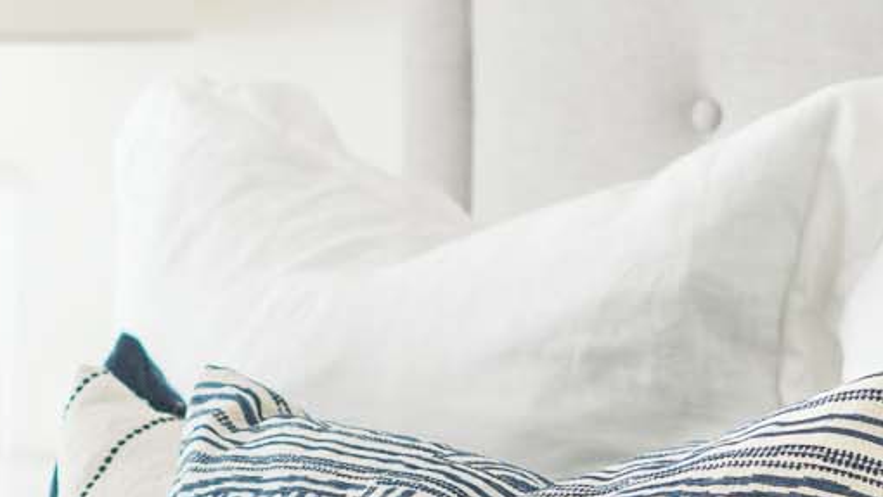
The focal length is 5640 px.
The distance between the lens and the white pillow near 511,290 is 11.8 ft.
